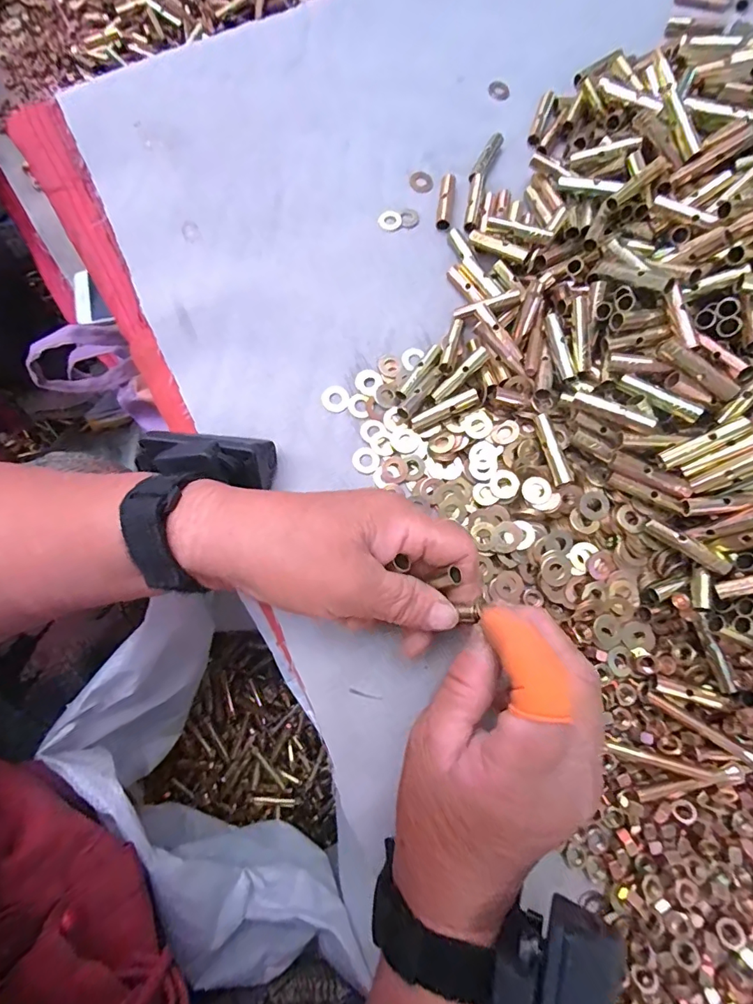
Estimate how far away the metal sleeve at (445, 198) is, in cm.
33.1
